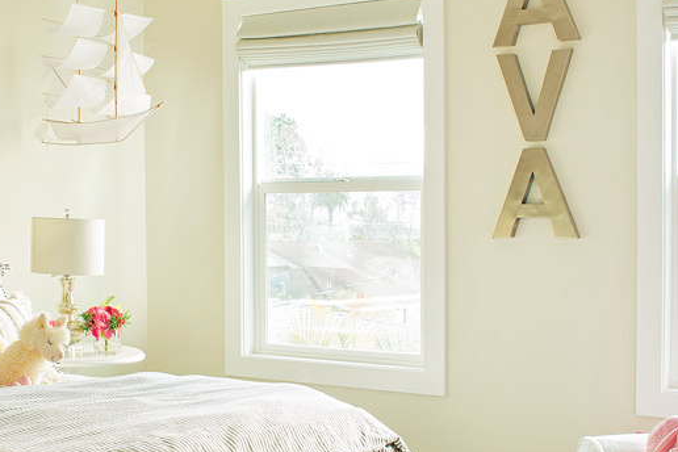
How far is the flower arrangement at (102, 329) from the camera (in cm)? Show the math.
Edge pixels: (114, 299), (79, 336)
Physical size ≈ 20.4 cm
Apparent size = √((114 - 79)² + (336 - 299)²) = 51 px
Focal length ≈ 1090 px
Distance = focal length × physical size / apparent size = 1090 × 20.4 / 51 = 436.0 cm
